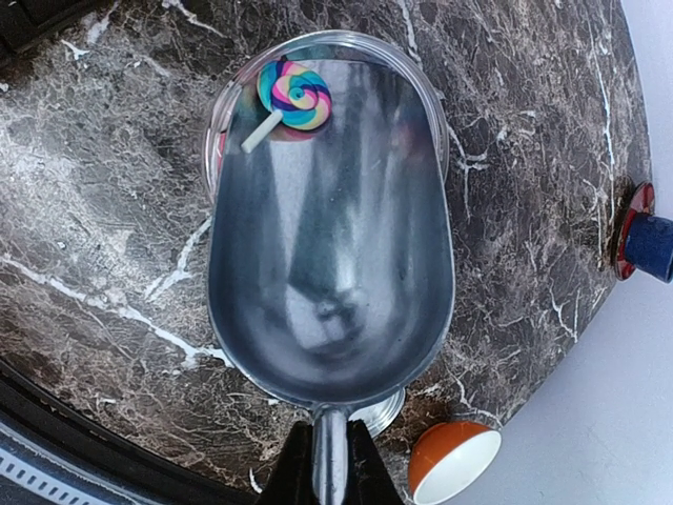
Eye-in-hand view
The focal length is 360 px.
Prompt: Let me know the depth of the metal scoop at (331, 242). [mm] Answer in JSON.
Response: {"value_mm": 95}

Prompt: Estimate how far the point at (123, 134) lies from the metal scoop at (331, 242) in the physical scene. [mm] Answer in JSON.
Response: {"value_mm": 140}

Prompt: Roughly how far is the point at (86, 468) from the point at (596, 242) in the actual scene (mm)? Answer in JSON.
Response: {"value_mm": 605}

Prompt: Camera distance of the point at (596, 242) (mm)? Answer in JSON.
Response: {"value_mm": 381}

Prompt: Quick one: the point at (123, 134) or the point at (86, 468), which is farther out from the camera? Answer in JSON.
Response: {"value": "point at (86, 468)"}

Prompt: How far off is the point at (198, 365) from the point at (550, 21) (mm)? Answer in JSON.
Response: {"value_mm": 411}

